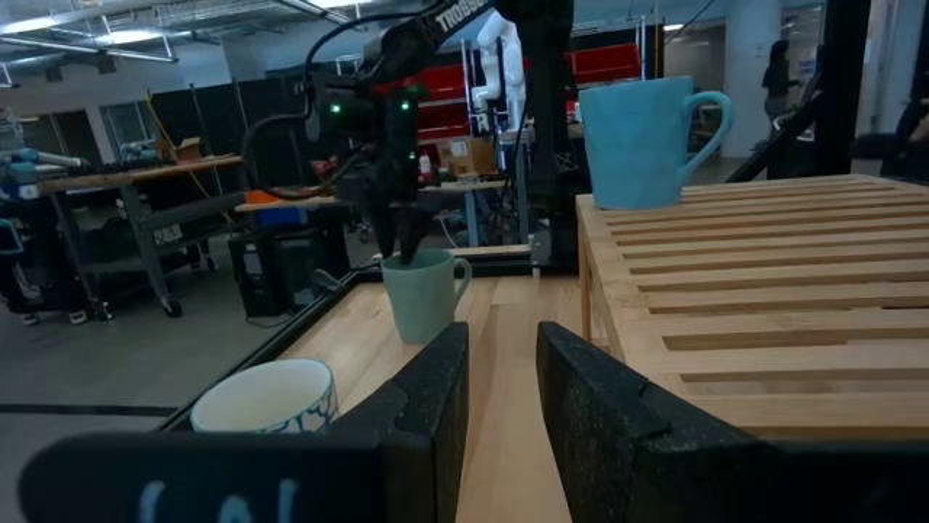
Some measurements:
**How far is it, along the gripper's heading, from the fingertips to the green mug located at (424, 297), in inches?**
roughly 16.2 in

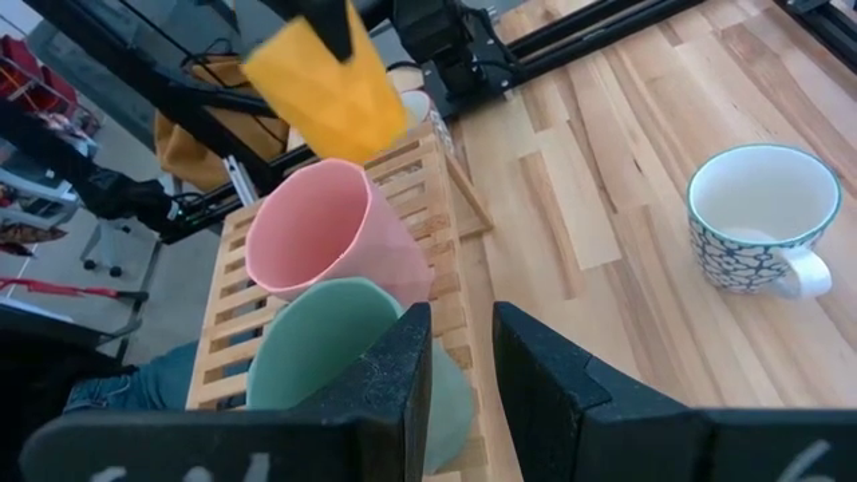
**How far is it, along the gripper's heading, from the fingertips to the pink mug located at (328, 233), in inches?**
roughly 6.9 in

